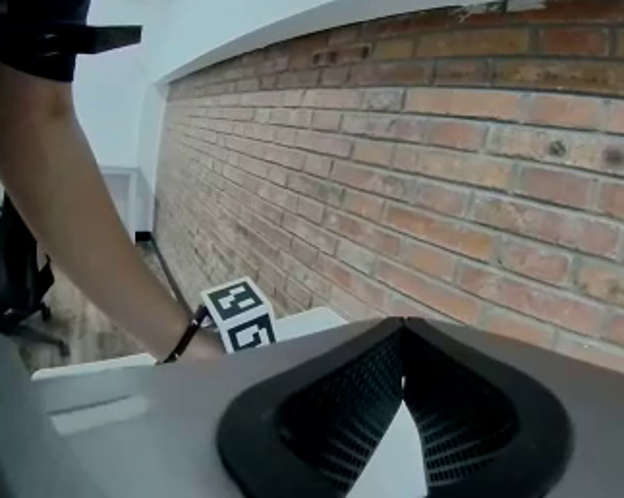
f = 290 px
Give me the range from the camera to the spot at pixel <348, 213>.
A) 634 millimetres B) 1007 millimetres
A)
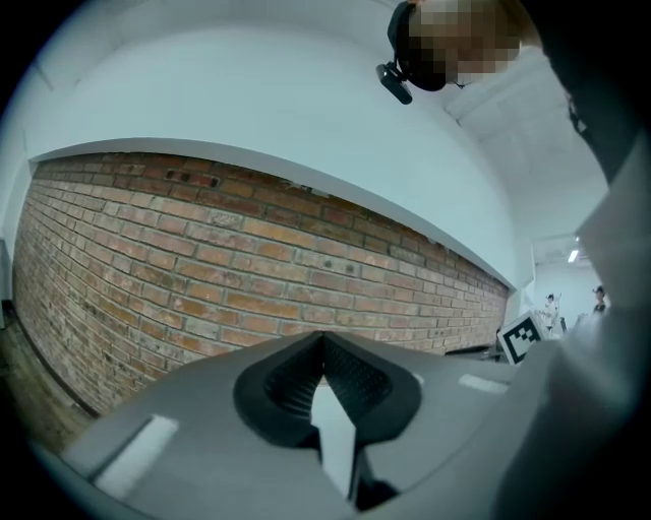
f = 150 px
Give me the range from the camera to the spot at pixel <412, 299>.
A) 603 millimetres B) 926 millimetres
A)
